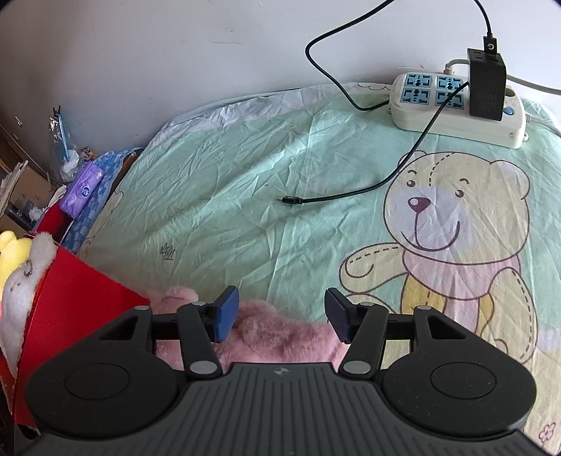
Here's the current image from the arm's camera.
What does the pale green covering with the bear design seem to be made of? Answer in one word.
fabric

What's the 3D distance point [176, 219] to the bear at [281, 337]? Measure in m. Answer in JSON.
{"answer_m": 0.227}

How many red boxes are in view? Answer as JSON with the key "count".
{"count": 1}

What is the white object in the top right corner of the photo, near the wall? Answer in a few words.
a power strip

